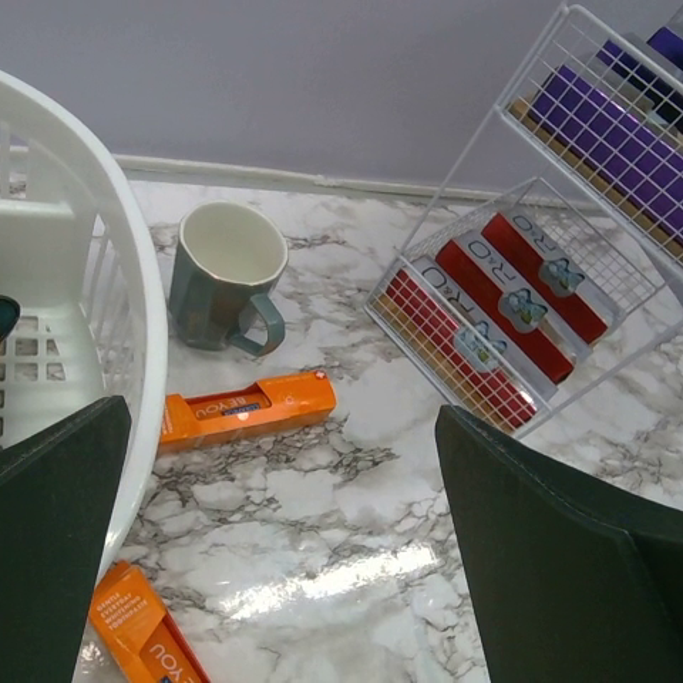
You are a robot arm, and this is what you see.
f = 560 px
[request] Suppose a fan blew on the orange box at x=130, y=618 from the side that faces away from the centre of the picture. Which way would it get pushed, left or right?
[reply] right
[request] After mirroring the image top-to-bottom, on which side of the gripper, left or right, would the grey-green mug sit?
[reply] left
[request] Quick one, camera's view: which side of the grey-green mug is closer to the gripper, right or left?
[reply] right
